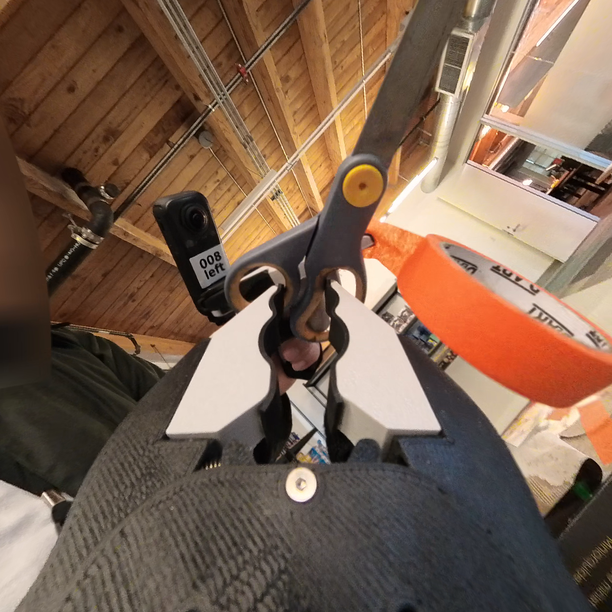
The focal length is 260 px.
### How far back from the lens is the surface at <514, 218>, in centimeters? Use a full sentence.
Seen from the camera, the surface at <514, 218> lies at a depth of 452.3 centimeters.

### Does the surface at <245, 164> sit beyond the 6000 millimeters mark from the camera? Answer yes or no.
no

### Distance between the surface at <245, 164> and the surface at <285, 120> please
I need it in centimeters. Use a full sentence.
The real-world distance between the surface at <245, 164> and the surface at <285, 120> is approximately 59.8 centimeters.

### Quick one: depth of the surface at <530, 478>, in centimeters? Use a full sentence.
The depth of the surface at <530, 478> is 27.2 centimeters.

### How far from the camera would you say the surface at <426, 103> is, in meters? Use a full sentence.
The camera is separated from the surface at <426, 103> by 4.508 meters.

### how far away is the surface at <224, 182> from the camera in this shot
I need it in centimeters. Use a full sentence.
The surface at <224, 182> sits 278.9 centimeters from the camera.

